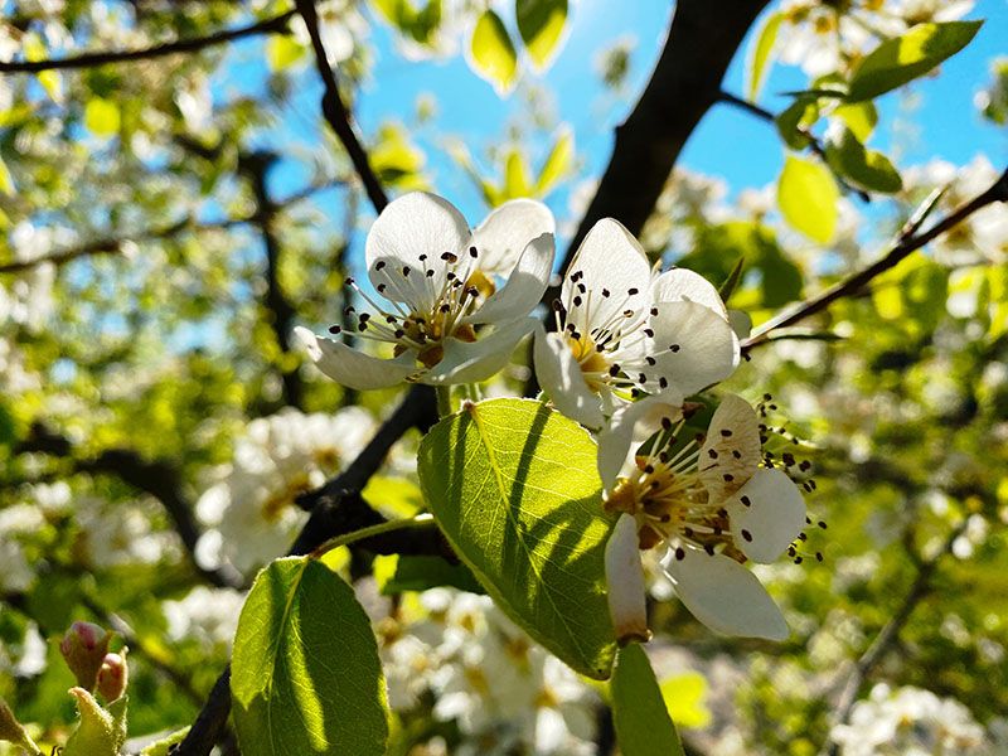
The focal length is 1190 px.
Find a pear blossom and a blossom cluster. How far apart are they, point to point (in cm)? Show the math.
Pear blossom: pixel (444, 292), depth ≈ 17.2 cm
Blossom cluster: pixel (592, 384), depth ≈ 16.3 cm
Offset across the image ≈ 2.5 cm
Depth offset = 17.2 − 16.3 = 0.9 cm
Total distance = √(offset across the image² + depth offset²) = √(2.5² + 0.9²) = 2.7 cm
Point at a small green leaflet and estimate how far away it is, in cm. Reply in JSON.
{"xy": [526, 521], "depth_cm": 14.1}
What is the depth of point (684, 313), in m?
0.149
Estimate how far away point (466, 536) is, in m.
0.139
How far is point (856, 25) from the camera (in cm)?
24.1
